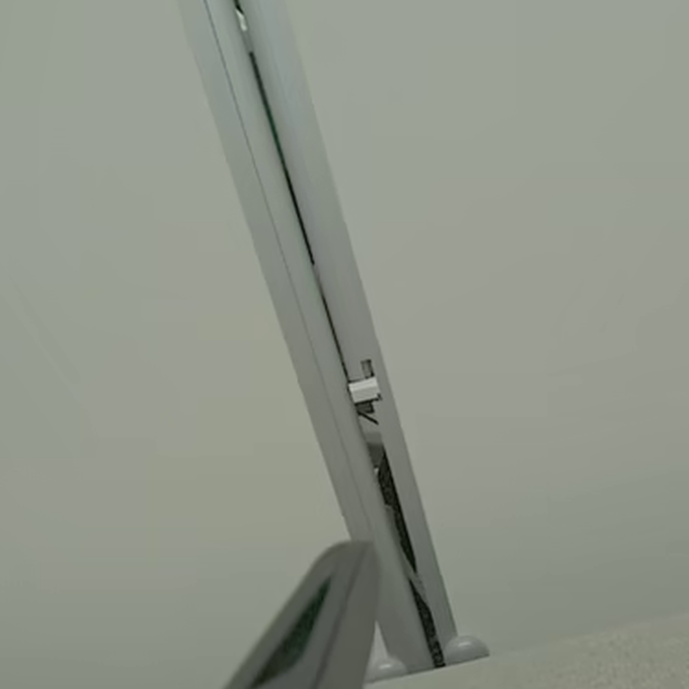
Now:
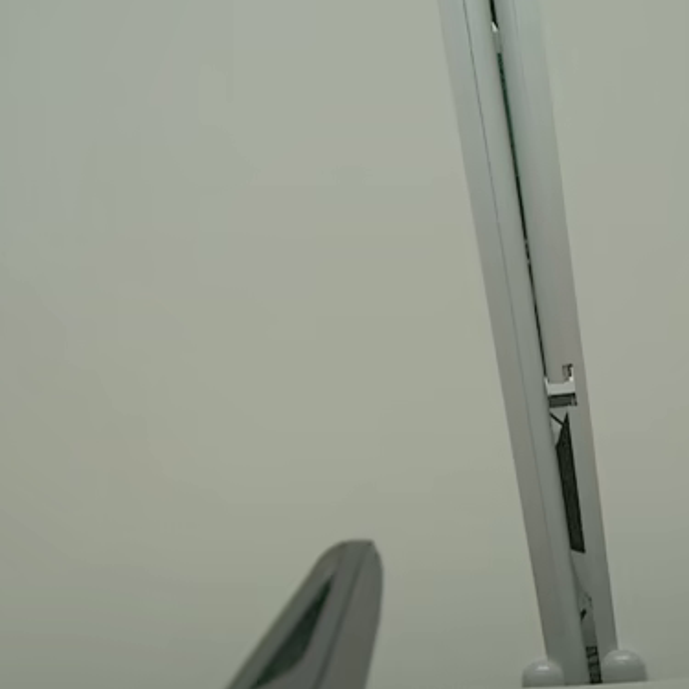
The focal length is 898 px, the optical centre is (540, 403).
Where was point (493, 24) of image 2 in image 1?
[240, 21]
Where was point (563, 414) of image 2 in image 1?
[370, 410]
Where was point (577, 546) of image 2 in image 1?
[403, 540]
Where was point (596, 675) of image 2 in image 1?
[439, 660]
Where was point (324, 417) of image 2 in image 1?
[118, 444]
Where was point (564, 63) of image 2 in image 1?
[323, 57]
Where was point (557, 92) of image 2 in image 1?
[319, 87]
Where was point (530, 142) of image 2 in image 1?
[298, 140]
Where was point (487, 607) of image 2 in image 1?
hidden
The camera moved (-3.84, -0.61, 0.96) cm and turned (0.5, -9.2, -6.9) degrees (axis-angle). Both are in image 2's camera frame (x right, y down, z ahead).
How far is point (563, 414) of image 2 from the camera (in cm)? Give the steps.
In image 1: (370, 410)
Lens distortion: small
Without the rotation = (370, 410) rotated by (-0.5, 9.2, 6.9) degrees = (516, 406)
Shift in x = 516 − 563 = -47 px
Pixels from centre = 516 − 540 = -24 px
Depth = (focal length × move right − pixels from centre × move ahead) ÷ shift = (898 × (-3.84) − (-24) × 0.96) ÷ (-47) = (-3448.32 − (-23.04)) ÷ (-47) = -3425.28 ÷ (-47) = 72.9 cm
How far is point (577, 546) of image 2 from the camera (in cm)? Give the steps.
In image 1: (403, 540)
Lens distortion: small
Without the rotation = (403, 540) rotated by (-0.5, 9.2, 6.9) degrees = (532, 538)
Shift in x = 532 − 577 = -45 px
Pixels from centre = 532 − 540 = -8 px
Depth = (focal length × move right − pixels from centre × move ahead) ÷ shift = (898 × (-3.84) − (-8) × 0.96) ÷ (-45) = (-3448.32 − (-7.68)) ÷ (-45) = -3440.64 ÷ (-45) = 76.5 cm
